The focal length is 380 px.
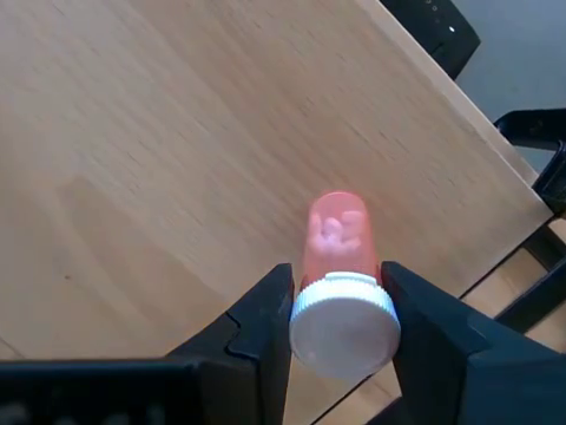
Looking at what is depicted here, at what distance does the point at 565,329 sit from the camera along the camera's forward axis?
29.9cm

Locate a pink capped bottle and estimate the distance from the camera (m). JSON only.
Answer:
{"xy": [340, 283], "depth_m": 0.086}

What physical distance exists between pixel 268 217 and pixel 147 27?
0.260 ft

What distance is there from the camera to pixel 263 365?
0.06 metres

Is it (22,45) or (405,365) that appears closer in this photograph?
(405,365)

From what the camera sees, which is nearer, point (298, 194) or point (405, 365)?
point (405, 365)

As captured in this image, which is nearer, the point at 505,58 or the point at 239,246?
the point at 239,246

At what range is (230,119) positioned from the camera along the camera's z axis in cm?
14.1

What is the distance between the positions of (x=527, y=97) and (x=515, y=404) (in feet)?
3.98

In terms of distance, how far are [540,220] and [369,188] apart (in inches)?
2.62

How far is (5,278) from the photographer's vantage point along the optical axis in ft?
0.52

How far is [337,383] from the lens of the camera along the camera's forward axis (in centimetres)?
16.1

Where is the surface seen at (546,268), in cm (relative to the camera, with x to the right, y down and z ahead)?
(20.7, 4.4, 28.8)

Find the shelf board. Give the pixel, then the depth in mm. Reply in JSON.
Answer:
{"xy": [132, 165], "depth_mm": 147}

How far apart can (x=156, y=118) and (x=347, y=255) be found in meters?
0.09

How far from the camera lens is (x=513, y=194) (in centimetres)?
13.9

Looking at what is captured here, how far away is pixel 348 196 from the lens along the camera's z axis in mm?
141

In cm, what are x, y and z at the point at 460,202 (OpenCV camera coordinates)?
(6.7, -0.4, 14.1)

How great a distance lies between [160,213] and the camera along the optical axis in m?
0.15
